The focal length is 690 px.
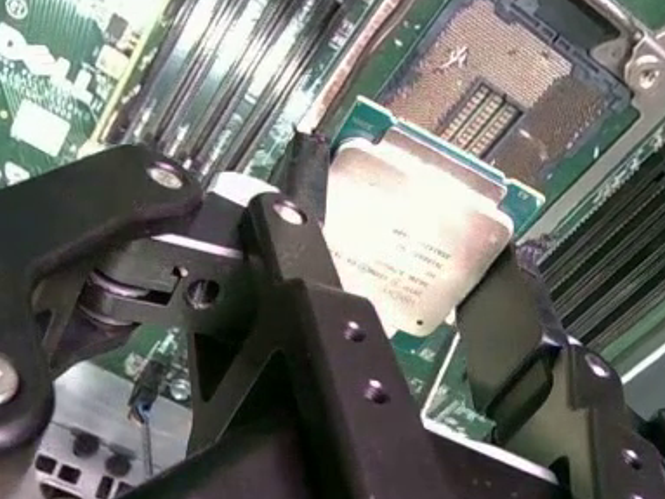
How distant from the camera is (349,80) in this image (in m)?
0.173

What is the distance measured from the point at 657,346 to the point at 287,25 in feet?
0.485

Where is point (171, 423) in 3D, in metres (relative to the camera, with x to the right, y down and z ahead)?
(-0.064, 0.069, 0.271)

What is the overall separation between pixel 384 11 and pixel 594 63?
0.052 metres

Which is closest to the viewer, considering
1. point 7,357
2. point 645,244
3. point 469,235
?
point 7,357

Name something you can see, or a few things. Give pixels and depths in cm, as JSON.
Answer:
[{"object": "cpu", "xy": [426, 226], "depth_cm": 14.5}]

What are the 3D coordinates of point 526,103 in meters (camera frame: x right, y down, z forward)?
(0.049, -0.037, 0.172)

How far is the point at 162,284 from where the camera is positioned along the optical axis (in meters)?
0.103

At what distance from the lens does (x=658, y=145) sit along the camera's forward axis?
0.179m

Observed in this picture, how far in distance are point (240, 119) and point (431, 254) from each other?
2.54 inches

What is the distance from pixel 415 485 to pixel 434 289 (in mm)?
90

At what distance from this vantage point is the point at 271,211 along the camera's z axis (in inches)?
4.26

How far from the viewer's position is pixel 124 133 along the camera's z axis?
18.0 centimetres

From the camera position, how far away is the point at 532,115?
174mm

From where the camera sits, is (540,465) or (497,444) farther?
(497,444)

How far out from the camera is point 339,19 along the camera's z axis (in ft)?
0.538

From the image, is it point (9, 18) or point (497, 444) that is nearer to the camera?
point (497, 444)

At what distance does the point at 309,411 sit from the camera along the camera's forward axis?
0.244 ft
